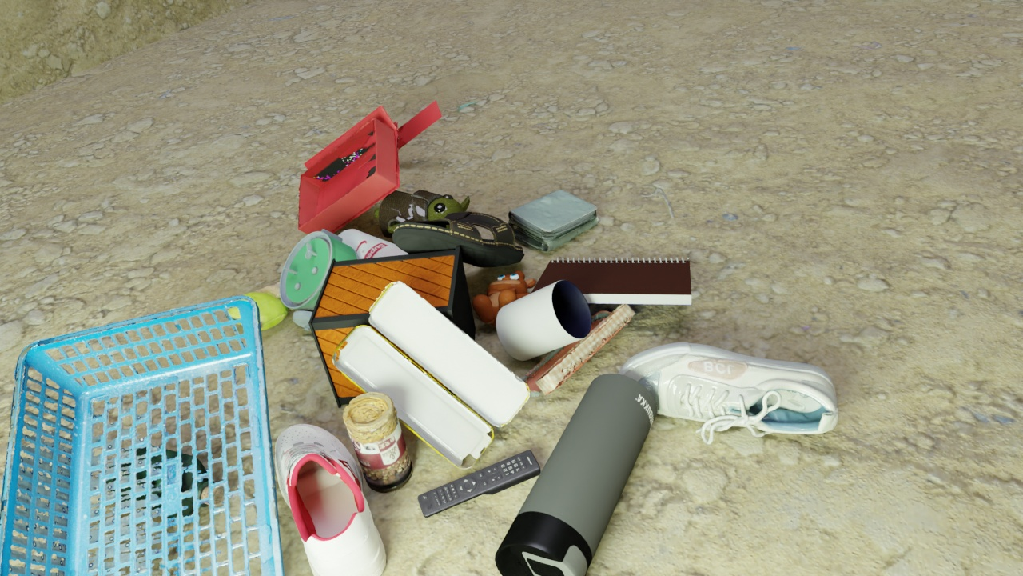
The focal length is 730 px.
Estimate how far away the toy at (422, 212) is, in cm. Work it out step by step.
Edge pixels: (380, 227), (469, 197)
True size parallel to the image plane ≈ 16.2 cm
Size in the image = √((469 − 380)² + (227 − 197)²) = 94 px
Distance = focal length × true size / size in the image = 730 × 16.2 / 94 = 125.8 cm
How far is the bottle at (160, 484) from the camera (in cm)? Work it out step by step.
Edge pixels: (120, 475), (208, 475)
True size parallel to the image plane ≈ 10.0 cm
Size in the image = 208 − 120 = 88 px
Distance = focal length × true size / size in the image = 730 × 10.0 / 88 = 83.0 cm
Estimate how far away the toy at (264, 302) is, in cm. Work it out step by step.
Edge pixels: (228, 312), (278, 289)
True size parallel to the image plane ≈ 8.4 cm
Size in the image = √((278 − 228)² + (312 − 289)²) = 55 px
Distance = focal length × true size / size in the image = 730 × 8.4 / 55 = 111.5 cm
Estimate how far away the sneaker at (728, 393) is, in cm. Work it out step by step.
Edge pixels: (618, 372), (838, 413)
True size parallel to the image plane ≈ 24.8 cm
Size in the image = √((838 − 618)² + (413 − 372)²) = 224 px
Distance = focal length × true size / size in the image = 730 × 24.8 / 224 = 80.8 cm
